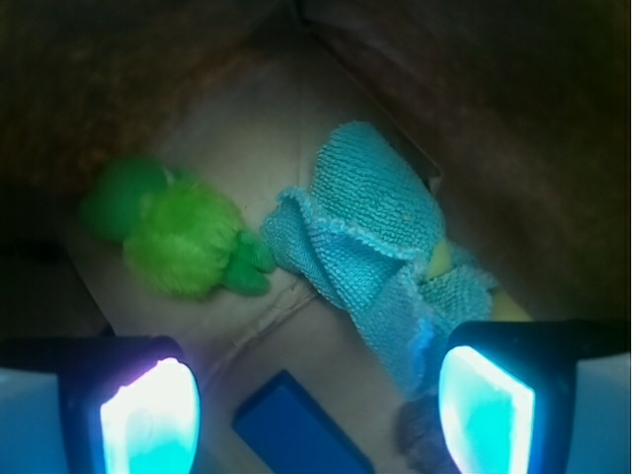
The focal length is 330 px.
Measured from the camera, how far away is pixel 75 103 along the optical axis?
113 mm

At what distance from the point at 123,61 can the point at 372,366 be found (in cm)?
16.0

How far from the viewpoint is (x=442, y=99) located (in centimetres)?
12.8

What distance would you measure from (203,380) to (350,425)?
68 millimetres

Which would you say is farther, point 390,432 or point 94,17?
point 390,432

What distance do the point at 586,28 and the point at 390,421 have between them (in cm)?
15.7

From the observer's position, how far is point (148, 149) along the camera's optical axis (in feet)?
0.488

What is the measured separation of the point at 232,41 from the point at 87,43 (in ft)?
0.188

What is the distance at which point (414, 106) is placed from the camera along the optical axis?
139mm

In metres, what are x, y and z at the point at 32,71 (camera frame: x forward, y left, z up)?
(0.093, 0.085, 0.054)

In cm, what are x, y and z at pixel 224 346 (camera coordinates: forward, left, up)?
(14.2, 3.3, -4.5)

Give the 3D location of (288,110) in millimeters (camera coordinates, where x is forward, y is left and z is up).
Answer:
(152, 5, 62)

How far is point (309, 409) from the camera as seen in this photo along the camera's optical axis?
138 mm

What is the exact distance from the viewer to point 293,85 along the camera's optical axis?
152 mm

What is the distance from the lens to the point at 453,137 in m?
0.136

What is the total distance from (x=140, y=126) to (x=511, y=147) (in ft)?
0.507

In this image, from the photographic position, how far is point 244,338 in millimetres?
142

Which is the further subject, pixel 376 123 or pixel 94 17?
pixel 376 123

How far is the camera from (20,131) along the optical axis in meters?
0.103

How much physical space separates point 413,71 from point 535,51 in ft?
0.167
